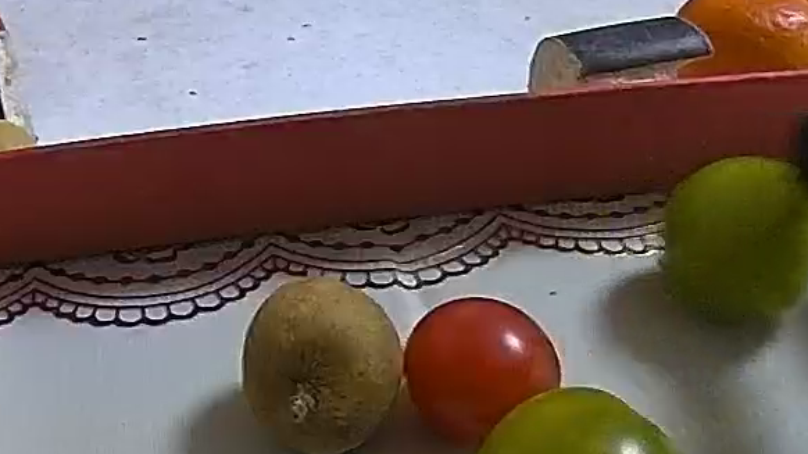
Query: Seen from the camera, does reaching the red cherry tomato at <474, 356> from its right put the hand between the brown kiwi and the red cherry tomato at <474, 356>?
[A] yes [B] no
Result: [B]
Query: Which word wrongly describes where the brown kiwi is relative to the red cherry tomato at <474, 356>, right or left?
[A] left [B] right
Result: [B]
